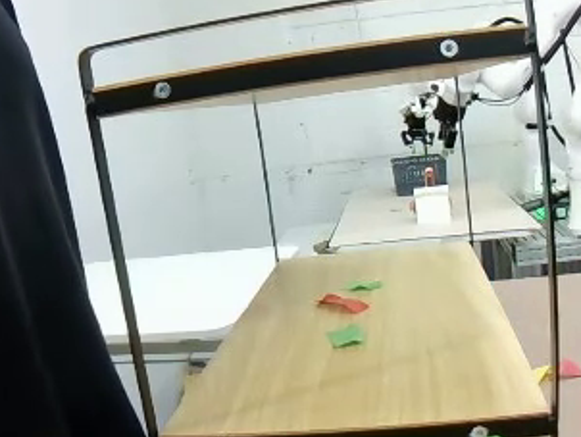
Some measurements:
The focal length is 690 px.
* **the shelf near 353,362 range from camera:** 0.407 m
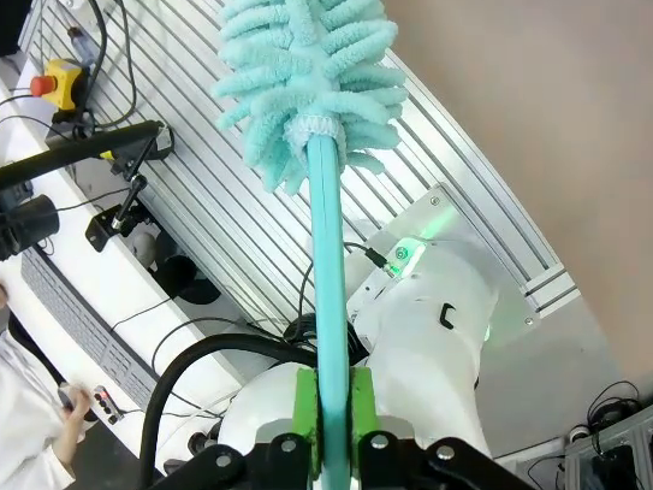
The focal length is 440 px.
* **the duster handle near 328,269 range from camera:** 0.134 m
